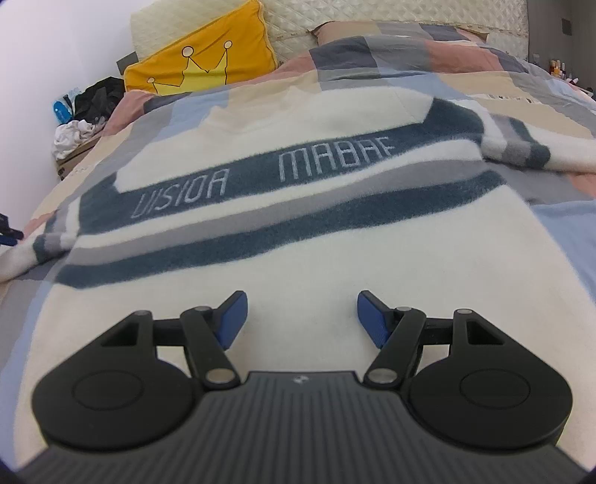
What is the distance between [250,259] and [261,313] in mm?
51

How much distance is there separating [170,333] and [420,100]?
38.7cm

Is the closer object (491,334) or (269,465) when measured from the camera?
(269,465)

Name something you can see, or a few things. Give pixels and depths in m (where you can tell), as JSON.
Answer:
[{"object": "cream quilted headboard", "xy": [335, 15], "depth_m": 0.789}, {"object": "yellow crown-print pillow", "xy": [201, 63], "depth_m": 0.789}, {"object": "bed", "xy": [558, 238]}, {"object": "cream sweater", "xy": [298, 260], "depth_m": 0.200}]

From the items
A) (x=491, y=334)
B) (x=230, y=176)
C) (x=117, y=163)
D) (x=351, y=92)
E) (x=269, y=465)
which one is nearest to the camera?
(x=269, y=465)

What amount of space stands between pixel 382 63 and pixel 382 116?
16.54 inches

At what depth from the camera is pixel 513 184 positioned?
0.785 feet

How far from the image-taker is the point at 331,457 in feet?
0.114

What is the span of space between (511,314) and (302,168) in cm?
24.3

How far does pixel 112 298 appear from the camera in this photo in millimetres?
201

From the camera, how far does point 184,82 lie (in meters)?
0.799

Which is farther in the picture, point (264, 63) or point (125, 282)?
point (264, 63)

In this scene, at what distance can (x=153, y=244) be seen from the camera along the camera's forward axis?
0.241 m

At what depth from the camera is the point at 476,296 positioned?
14.4 centimetres

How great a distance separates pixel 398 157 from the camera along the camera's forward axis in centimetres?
26.8

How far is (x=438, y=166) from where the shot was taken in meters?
0.246

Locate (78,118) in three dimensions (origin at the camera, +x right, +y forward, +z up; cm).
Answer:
(-103.7, 87.4, 51.9)

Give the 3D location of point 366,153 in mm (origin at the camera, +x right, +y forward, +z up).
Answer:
(70, 302, 88)
